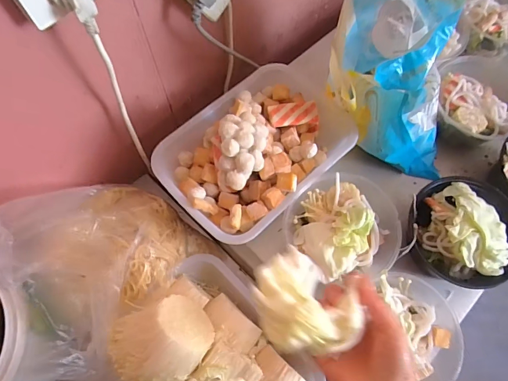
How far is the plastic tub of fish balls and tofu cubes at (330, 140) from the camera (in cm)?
55.2
